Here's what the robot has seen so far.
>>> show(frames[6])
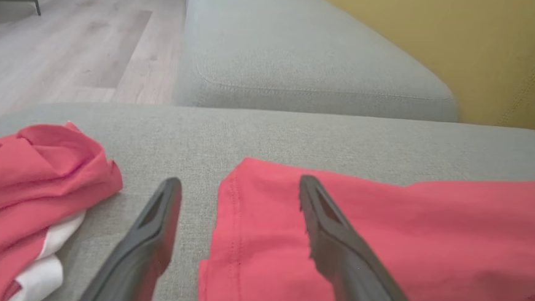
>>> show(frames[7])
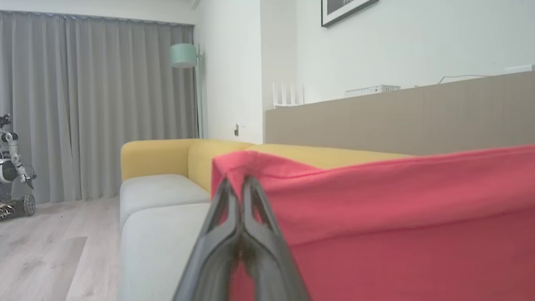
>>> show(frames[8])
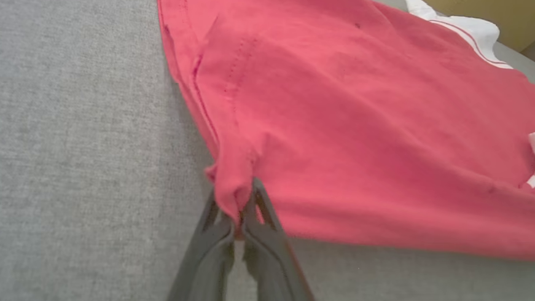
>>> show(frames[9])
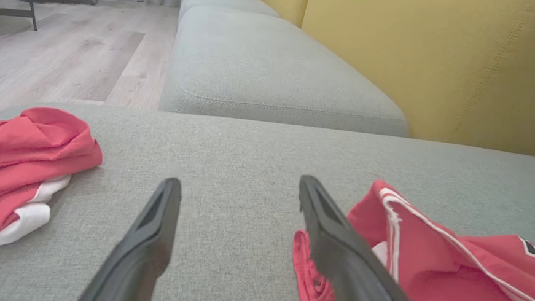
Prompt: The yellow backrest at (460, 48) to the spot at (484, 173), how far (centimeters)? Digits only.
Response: 36.7

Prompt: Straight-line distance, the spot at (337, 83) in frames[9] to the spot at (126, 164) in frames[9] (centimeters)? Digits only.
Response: 56.4

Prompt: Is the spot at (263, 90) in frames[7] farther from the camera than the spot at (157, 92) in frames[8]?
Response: Yes

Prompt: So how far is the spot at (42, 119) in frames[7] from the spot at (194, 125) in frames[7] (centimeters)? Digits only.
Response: 171.8

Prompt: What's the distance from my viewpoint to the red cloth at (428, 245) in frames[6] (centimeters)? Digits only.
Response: 17.5

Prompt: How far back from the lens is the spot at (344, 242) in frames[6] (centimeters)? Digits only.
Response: 7.8

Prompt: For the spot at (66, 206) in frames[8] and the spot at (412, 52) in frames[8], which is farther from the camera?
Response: spot at (412, 52) in frames[8]

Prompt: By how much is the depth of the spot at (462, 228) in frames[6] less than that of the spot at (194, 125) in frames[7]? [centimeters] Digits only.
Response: 366.3

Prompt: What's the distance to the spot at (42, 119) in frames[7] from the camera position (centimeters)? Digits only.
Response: 307.2

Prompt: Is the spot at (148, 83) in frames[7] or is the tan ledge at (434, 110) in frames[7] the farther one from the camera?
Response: spot at (148, 83) in frames[7]

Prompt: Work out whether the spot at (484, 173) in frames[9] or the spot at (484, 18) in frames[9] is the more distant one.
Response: spot at (484, 18) in frames[9]

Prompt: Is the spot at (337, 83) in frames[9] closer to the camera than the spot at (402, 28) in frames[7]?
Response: Yes

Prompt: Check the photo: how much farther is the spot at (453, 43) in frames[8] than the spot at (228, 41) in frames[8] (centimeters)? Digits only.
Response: 16.2

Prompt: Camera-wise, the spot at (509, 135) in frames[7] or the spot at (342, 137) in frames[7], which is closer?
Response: spot at (509, 135) in frames[7]

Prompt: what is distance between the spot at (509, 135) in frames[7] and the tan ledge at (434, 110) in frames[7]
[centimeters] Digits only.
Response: 21.7

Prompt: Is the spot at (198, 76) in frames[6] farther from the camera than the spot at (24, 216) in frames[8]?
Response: Yes

